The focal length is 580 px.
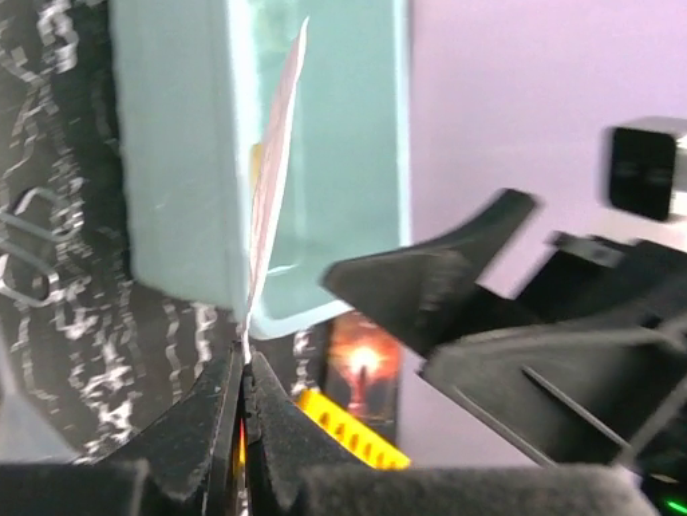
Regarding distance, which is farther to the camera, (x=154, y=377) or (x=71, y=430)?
(x=154, y=377)

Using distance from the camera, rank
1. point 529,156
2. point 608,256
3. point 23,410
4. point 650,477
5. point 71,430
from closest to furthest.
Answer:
1. point 608,256
2. point 650,477
3. point 23,410
4. point 71,430
5. point 529,156

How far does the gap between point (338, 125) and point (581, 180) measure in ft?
1.240

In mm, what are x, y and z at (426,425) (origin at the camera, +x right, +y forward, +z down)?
(118, 869, 246)

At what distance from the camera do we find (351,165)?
523 millimetres

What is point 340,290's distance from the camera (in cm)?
27.6

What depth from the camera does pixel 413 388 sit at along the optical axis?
87.6cm

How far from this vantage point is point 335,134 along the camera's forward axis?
52.8cm

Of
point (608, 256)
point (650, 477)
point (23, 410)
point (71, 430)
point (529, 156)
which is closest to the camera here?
point (608, 256)

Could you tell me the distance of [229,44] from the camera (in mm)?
323

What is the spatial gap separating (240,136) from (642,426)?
238 mm

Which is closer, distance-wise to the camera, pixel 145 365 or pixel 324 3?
pixel 145 365

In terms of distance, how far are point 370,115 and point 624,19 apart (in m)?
0.407

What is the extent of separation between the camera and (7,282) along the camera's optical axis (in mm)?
352

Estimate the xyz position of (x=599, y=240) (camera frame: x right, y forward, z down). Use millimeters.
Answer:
(121, 303, -8)

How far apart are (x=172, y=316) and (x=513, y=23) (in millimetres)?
596

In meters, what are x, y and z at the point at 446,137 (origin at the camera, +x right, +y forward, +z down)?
(0.139, 0.844, -0.167)

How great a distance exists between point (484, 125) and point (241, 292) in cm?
56.5

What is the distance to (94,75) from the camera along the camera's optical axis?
0.404 metres

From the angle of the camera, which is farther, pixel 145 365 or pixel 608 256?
pixel 145 365

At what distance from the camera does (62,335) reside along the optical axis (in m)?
0.388

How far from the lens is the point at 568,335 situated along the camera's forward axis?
0.215 metres

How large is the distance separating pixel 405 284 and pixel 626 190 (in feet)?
0.368
